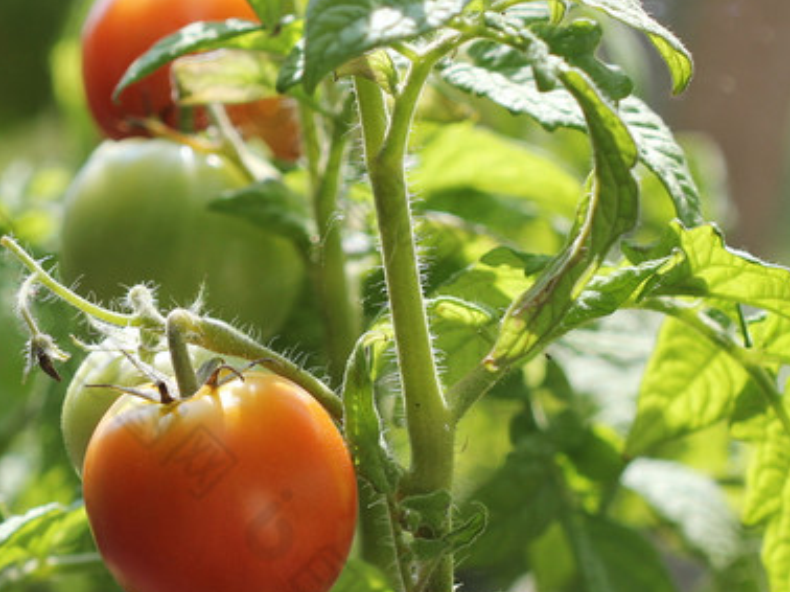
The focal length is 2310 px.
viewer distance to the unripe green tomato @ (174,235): 615 millimetres.
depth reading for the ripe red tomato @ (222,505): 528 millimetres.
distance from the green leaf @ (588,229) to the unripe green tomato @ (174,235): 143 millimetres.
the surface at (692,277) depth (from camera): 534 millimetres.
